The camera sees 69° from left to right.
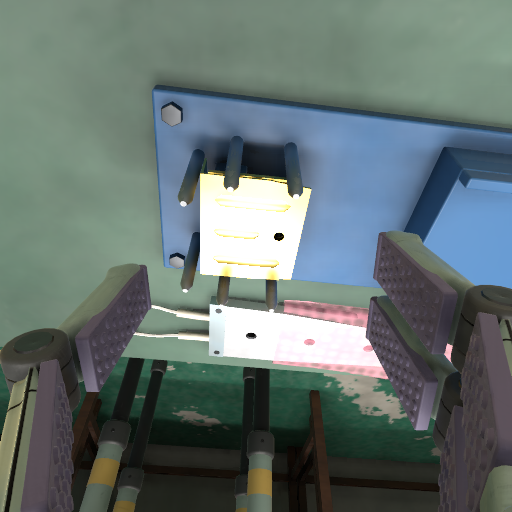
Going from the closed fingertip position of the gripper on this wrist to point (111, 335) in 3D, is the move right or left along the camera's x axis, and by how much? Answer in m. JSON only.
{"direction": "left", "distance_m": 0.043}

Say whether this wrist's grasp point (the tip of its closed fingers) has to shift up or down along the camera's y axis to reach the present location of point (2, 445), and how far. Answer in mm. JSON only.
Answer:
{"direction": "down", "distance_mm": 19}

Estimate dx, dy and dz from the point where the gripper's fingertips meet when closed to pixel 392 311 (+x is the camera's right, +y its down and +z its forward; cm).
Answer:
(4.6, 0.3, 0.0)

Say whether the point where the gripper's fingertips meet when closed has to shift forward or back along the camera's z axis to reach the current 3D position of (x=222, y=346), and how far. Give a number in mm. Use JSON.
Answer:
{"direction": "forward", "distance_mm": 144}

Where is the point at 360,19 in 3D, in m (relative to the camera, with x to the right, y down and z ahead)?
(0.041, -0.092, 0.144)

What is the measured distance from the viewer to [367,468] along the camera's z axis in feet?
7.987

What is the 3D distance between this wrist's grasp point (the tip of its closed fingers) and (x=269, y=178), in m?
0.055

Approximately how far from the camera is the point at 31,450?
0.206 ft

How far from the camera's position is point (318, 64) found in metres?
0.155

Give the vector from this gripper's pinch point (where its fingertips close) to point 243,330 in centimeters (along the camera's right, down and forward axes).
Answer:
(-1.0, 3.6, 13.1)

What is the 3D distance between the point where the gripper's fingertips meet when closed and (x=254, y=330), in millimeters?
135

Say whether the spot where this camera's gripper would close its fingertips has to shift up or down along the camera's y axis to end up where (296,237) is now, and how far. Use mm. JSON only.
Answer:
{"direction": "up", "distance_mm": 25}

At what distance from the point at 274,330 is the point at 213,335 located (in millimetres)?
44

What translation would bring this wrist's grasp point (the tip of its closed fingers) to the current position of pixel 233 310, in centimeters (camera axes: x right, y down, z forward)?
(-1.7, 2.0, 11.7)

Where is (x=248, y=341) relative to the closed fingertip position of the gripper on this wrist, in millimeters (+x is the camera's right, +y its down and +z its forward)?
(-7, 46, 139)

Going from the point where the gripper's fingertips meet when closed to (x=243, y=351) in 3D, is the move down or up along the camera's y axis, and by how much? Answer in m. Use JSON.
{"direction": "down", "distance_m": 0.055}

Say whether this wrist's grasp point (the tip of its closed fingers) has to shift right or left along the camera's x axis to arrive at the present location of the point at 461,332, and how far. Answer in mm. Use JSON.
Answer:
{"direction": "right", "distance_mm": 47}

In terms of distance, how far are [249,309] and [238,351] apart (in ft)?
0.161

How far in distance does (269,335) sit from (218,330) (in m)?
0.036

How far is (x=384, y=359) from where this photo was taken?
128 mm
